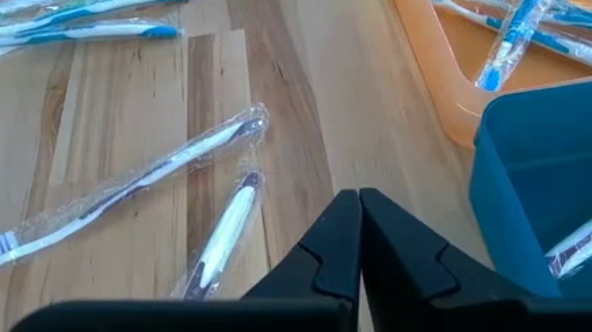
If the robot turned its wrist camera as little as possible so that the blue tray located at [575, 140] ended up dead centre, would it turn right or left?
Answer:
right
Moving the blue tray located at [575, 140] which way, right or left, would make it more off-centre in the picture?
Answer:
right
